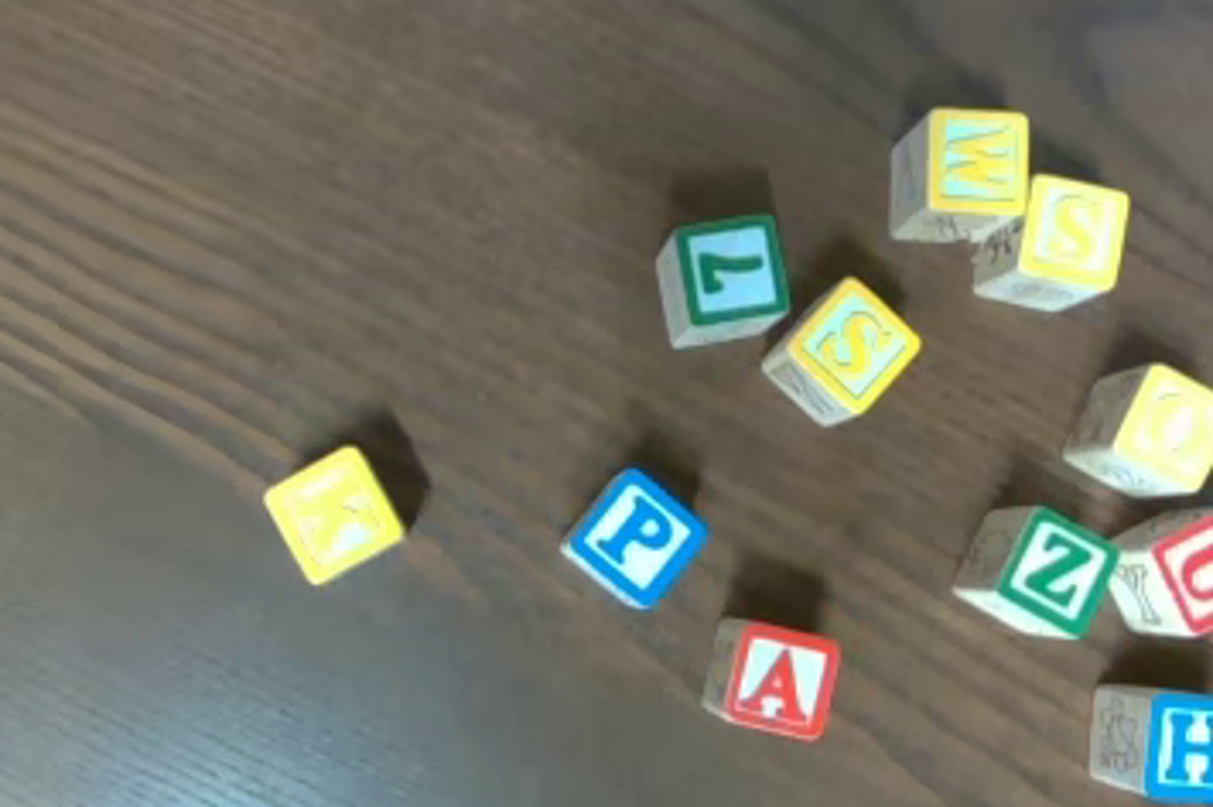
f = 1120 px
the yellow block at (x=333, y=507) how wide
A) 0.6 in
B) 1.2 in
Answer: B
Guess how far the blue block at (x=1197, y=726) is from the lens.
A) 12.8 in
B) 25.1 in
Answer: A
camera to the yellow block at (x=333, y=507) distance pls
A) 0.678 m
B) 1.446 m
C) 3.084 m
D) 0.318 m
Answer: D
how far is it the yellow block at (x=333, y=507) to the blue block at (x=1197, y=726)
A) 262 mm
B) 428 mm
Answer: A
